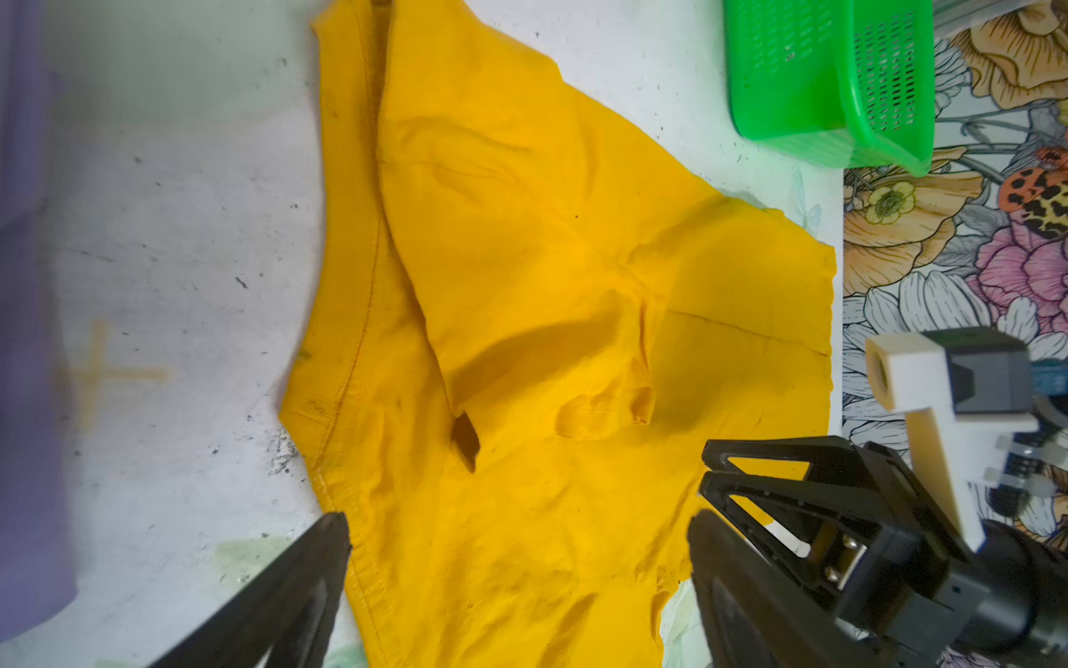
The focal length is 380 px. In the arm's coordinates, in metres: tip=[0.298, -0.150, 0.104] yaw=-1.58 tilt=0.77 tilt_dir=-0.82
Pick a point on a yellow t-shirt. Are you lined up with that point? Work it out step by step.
Yellow t-shirt: pixel (576, 316)
Spot straight below the gripper: (398, 450)
Offset right in the picture ≈ 0.104 m
Offset up in the picture ≈ 0.059 m
Picture right, in the arm's axes = (cos(yaw), sin(yaw)) = (cos(-1.58), sin(-1.58)) = (-0.009, -1.000)
Picture up, in the arm's axes = (-sin(yaw), cos(yaw)) = (1.000, -0.009)
Move = offset right * picture right + offset up * picture up = 0.104 * (-0.009, -1.000) + 0.059 * (1.000, -0.009) = (0.058, -0.105) m
New position = tip + move = (0.298, -0.150) + (0.058, -0.105) = (0.356, -0.255) m
Length of the move = sqrt(0.058^2 + (-0.105)^2) = 0.120 m
Lined up (within 0.02 m)? 0.120 >= 0.02, so no
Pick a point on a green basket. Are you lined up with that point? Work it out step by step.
Green basket: pixel (832, 63)
Spot straight below the gripper: (398, 450)
Offset right in the picture ≈ 0.290 m
Offset up in the picture ≈ 0.235 m
Picture right, in the arm's axes = (cos(yaw), sin(yaw)) = (cos(-1.58), sin(-1.58)) = (-0.009, -1.000)
Picture up, in the arm's axes = (-sin(yaw), cos(yaw)) = (1.000, -0.009)
Move = offset right * picture right + offset up * picture up = 0.290 * (-0.009, -1.000) + 0.235 * (1.000, -0.009) = (0.232, -0.292) m
New position = tip + move = (0.298, -0.150) + (0.232, -0.292) = (0.530, -0.442) m
Length of the move = sqrt(0.232^2 + (-0.292)^2) = 0.373 m
Lined up (within 0.02 m)? 0.373 >= 0.02, so no
